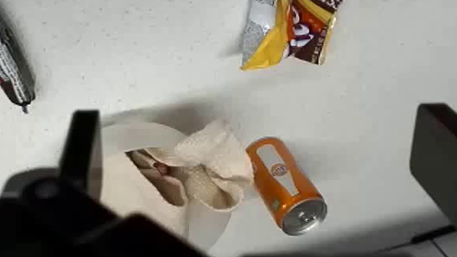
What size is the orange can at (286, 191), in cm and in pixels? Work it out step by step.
Real span ≈ 11.2 cm
Edges: (252, 143), (312, 227)
Apparent span = √((312 − 252)² + (227 − 143)²) = 103 px
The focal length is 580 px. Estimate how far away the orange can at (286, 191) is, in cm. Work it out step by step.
Depth = focal length × real span / apparent span = 580 × 11.2 / 103 = 63.1 cm
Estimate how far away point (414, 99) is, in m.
0.719
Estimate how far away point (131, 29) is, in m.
0.552
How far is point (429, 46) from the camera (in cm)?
67.7
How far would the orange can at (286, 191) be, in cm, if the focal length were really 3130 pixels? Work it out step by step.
Depth = focal length × real span / apparent span = 3130 × 11.2 / 103 = 340.3 cm
